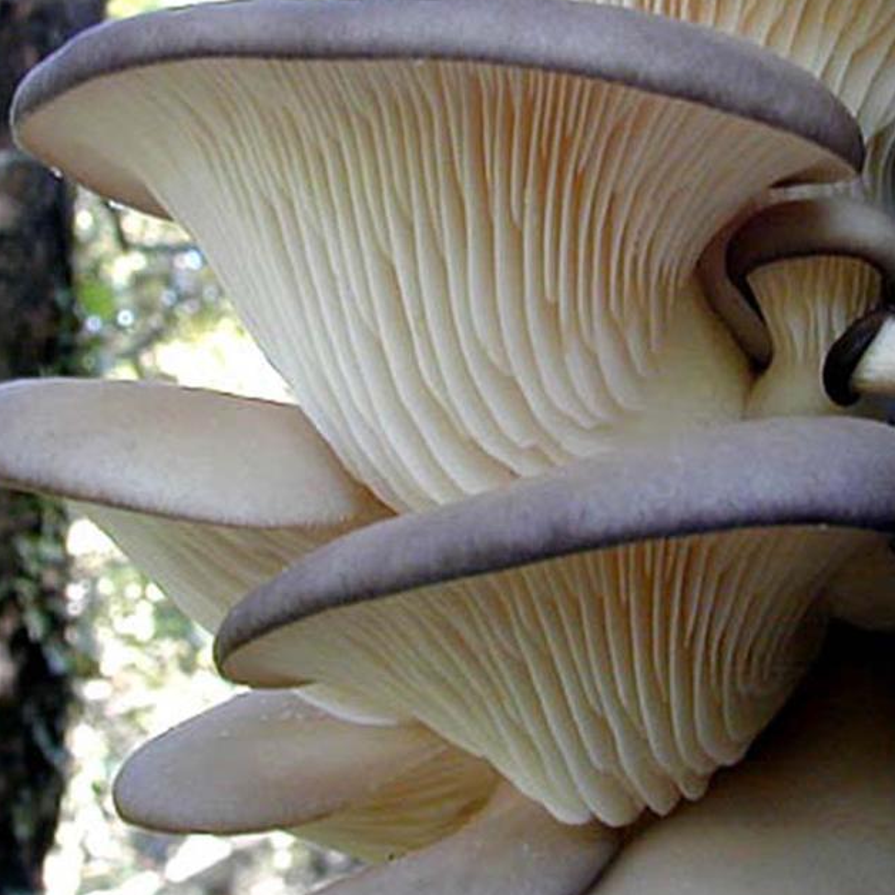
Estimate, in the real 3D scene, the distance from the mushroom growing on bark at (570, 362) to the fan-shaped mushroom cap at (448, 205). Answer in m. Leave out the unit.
0.028
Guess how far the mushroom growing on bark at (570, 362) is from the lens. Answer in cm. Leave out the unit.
35.3
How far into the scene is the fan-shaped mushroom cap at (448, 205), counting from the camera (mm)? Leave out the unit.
345
